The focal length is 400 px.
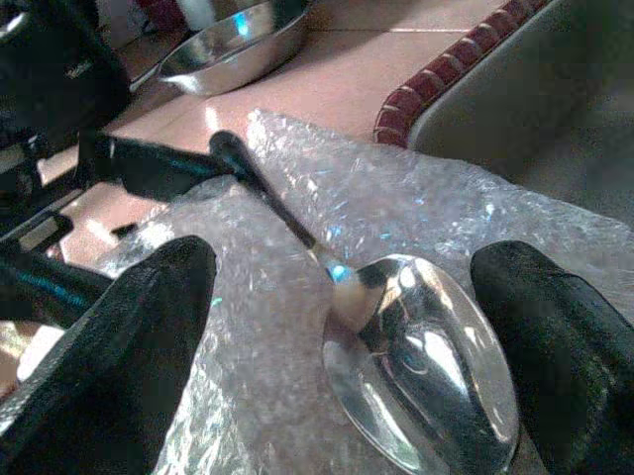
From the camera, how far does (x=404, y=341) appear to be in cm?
9.6

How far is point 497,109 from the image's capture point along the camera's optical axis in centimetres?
27.1

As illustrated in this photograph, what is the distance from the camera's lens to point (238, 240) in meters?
0.154

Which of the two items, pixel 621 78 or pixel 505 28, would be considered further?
pixel 621 78

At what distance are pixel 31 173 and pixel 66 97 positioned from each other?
0.881 ft

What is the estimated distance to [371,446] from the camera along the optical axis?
0.297 ft

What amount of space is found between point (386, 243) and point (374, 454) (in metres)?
0.058

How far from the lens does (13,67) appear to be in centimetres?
35.7

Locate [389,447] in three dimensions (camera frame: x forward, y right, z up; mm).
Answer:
(86, 16, -47)

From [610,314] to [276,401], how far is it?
0.079 metres

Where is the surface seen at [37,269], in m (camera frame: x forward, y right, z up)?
(0.118, -0.084, -0.011)

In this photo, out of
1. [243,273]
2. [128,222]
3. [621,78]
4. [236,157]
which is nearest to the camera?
[243,273]

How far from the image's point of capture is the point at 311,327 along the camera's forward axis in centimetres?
11.9

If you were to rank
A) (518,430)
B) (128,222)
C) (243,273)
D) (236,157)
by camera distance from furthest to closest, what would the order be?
(128,222), (236,157), (243,273), (518,430)

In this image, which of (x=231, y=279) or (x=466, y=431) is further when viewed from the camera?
(x=231, y=279)

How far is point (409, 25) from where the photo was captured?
0.991ft

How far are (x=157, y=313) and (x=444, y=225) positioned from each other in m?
0.083

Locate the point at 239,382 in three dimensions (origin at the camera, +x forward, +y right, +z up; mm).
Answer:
(116, -22, -44)

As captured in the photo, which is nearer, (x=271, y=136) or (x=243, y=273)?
(x=243, y=273)

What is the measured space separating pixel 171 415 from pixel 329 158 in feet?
0.371

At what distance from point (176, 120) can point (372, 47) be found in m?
0.180

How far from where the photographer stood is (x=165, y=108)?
38.6cm

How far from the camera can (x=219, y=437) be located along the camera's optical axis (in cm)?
10.6
